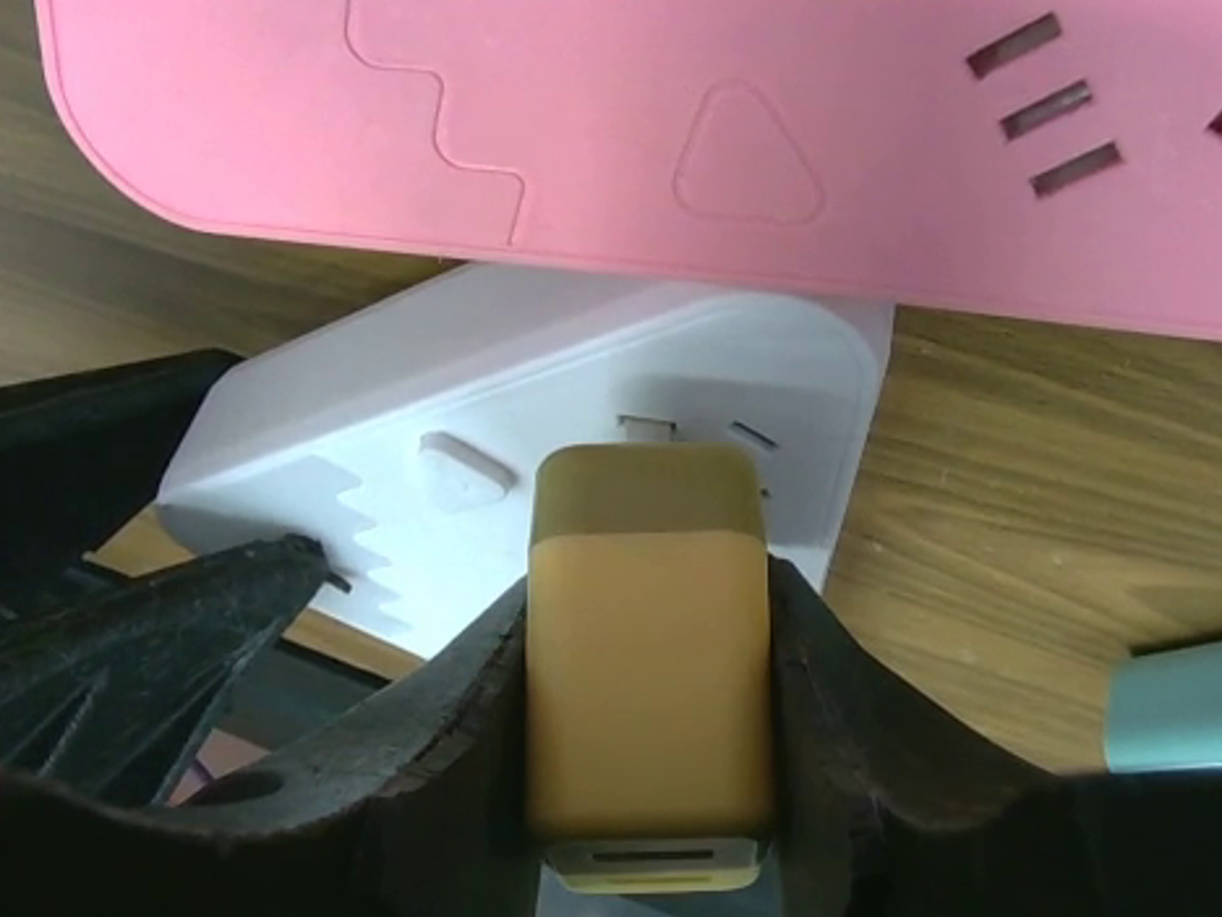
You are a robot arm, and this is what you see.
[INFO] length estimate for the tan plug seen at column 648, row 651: 5 cm
